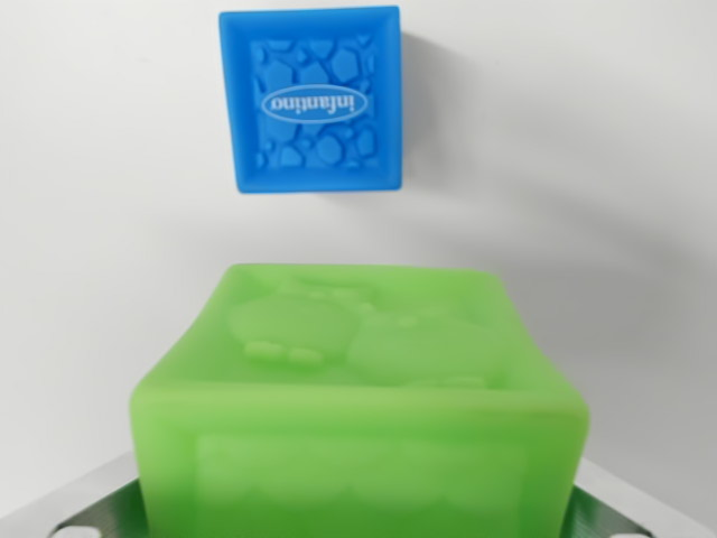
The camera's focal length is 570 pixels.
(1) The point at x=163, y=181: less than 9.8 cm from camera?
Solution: No.
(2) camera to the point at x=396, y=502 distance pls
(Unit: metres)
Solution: It's 0.076 m away.
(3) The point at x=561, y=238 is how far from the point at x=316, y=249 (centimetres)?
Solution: 10.4 cm or so.
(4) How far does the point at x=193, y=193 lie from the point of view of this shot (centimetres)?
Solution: Close to 23.5 cm.
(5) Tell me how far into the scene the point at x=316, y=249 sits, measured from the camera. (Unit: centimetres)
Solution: Its depth is about 24.2 cm.
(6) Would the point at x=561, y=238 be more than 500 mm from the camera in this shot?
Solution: No.
